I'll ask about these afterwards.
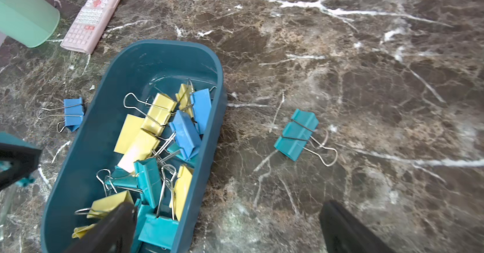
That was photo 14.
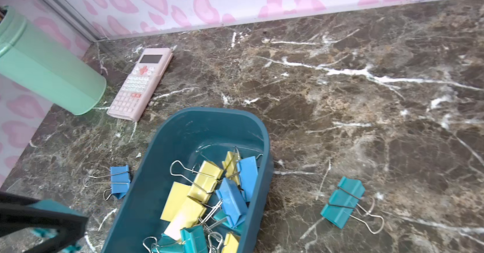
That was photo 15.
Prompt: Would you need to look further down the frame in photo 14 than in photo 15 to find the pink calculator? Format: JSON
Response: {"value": "no"}

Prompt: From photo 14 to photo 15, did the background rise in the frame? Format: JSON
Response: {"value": "no"}

